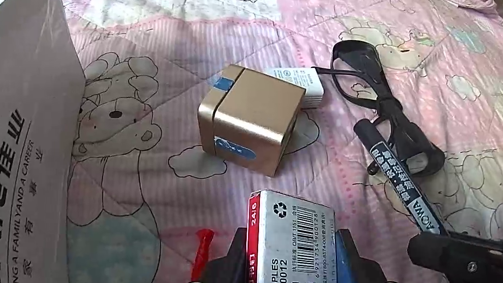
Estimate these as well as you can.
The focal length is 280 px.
Estimate the distance from the camera to the small tan box at (248,115). In cm, please.

15.2 cm

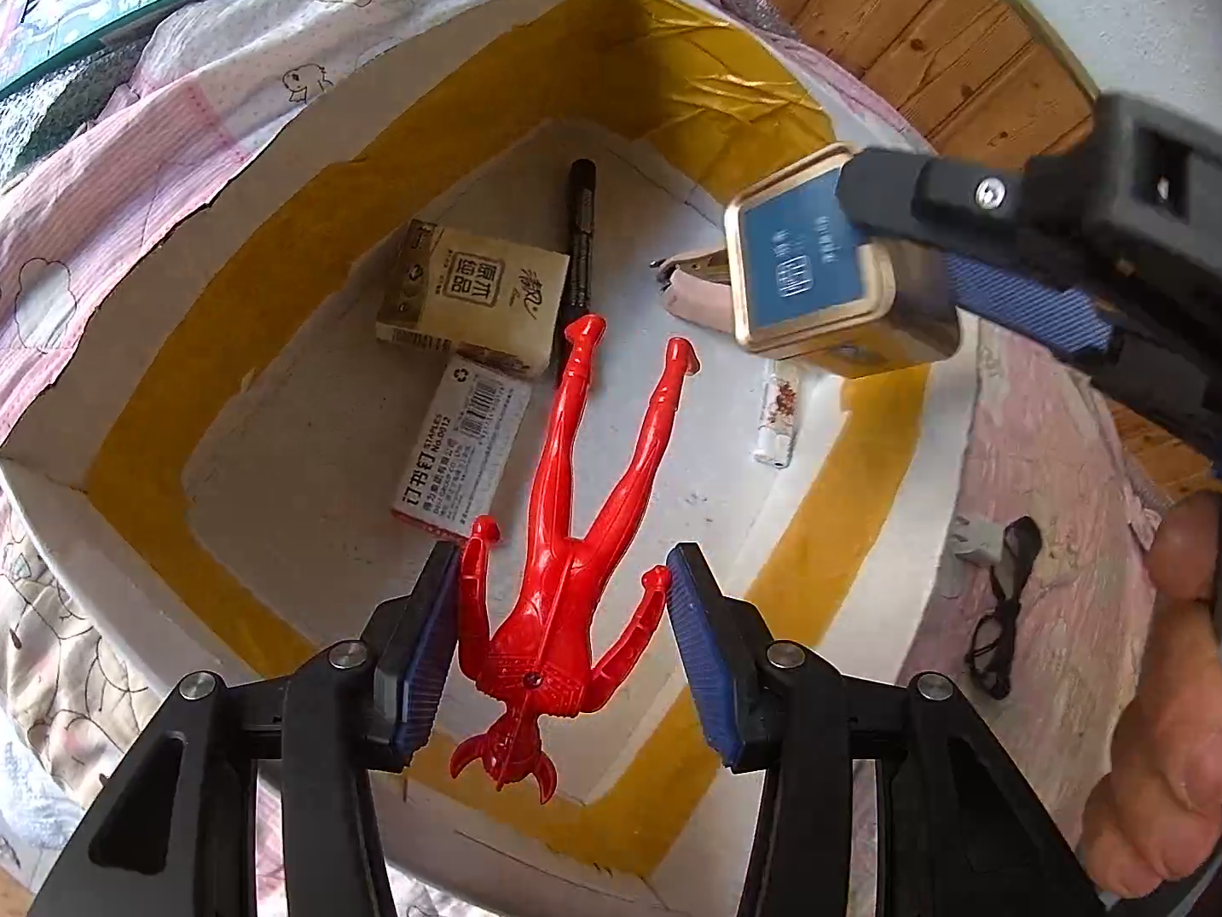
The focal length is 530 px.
Estimate the distance from the camera to the box at (478,296). In cm, please.

21.5 cm

